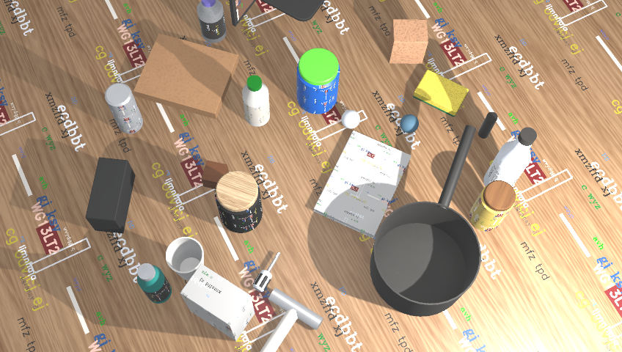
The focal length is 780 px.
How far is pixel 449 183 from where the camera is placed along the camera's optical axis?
1.492 meters

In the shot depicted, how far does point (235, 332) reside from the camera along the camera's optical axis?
143.2 cm

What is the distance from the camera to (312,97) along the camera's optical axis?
1602 mm

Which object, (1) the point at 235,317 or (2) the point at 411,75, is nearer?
(1) the point at 235,317

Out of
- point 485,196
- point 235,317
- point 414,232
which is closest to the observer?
point 235,317

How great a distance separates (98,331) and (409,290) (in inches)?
23.89

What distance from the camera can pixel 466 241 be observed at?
1514 mm

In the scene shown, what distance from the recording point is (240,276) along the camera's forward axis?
1.541 m

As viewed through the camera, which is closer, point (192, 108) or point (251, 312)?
point (251, 312)

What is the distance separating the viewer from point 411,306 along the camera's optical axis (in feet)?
4.734

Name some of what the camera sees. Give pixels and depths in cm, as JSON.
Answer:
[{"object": "block", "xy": [213, 174], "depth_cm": 157.6}, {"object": "hammer", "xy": [289, 319], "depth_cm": 148.5}]

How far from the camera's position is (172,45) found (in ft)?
5.590

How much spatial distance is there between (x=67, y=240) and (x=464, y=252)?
0.793m

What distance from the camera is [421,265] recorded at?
1.552 metres

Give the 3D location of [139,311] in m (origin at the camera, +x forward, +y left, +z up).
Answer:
(1.511, 0.332, -0.262)

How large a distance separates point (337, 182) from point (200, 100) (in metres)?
0.342

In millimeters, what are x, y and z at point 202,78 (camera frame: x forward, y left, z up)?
(1675, 234, 210)

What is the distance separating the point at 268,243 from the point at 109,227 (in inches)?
12.38
